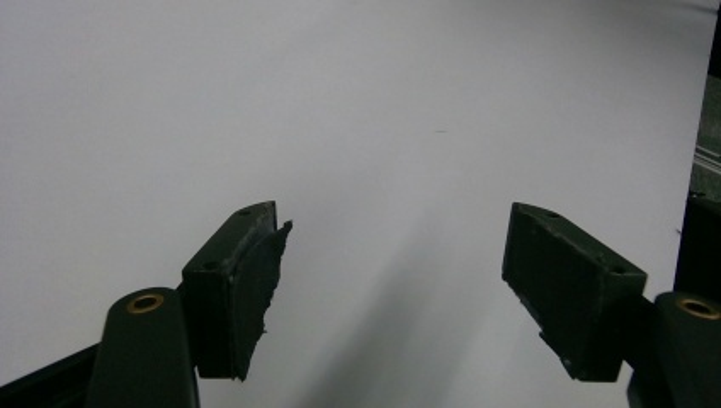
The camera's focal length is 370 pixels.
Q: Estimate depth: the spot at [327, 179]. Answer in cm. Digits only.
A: 19.4
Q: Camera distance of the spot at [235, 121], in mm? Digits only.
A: 212
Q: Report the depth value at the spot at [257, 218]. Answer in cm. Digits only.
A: 8.9
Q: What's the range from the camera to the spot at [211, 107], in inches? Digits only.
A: 8.5
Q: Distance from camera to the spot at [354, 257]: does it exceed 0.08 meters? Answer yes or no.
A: Yes.
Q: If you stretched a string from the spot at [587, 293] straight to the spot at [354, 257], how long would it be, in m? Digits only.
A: 0.108
